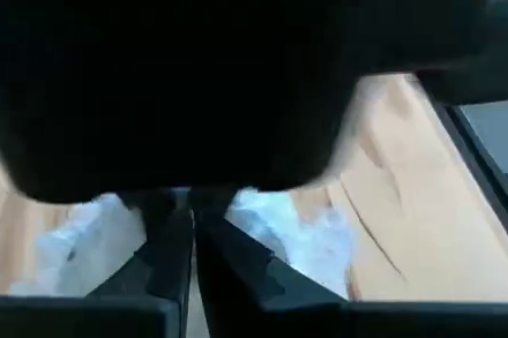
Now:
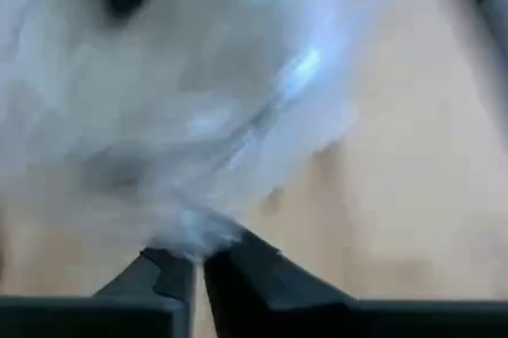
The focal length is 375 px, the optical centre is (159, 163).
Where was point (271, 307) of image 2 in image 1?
on the gripper
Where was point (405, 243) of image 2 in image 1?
out of view
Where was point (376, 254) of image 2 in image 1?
out of view
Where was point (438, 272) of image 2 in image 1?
out of view
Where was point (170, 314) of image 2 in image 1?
on the gripper
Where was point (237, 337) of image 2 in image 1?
on the gripper
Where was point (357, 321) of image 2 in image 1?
on the gripper
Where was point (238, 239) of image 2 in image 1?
on the gripper
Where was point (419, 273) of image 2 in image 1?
out of view
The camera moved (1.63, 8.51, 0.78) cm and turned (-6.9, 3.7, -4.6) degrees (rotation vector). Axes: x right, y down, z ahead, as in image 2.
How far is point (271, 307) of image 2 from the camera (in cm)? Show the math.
Match in image 1: it moves with the camera, so can't triangulate
Depth: about 5.5 cm
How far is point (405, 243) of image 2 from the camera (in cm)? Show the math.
Match in image 1: out of view, so can't triangulate
Depth: about 20.9 cm
